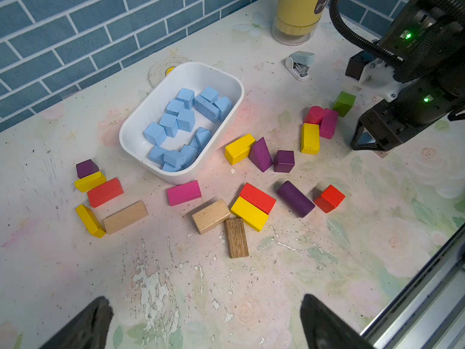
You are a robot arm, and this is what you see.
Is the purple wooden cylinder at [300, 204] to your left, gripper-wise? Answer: nope
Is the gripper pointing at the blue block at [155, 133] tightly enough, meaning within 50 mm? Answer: nope
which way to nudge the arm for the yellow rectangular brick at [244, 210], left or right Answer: The answer is right.
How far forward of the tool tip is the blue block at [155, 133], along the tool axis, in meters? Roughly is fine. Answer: That'd be 0.33 m.
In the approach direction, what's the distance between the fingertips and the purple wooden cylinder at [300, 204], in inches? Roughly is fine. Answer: The purple wooden cylinder at [300, 204] is 8 in ahead.
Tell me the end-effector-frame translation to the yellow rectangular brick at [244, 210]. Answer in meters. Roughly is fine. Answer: Measured from the fingertips in gripper coordinates, the yellow rectangular brick at [244, 210] lies 0.07 m to the right, 0.10 m down and 0.22 m forward.
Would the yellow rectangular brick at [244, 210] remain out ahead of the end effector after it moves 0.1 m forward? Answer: yep
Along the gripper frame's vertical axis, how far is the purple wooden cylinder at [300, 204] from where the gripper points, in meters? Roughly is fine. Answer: The up/down move of the end effector in its own frame that lines it up with the purple wooden cylinder at [300, 204] is 0.08 m down.
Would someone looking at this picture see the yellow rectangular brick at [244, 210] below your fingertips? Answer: Nope.
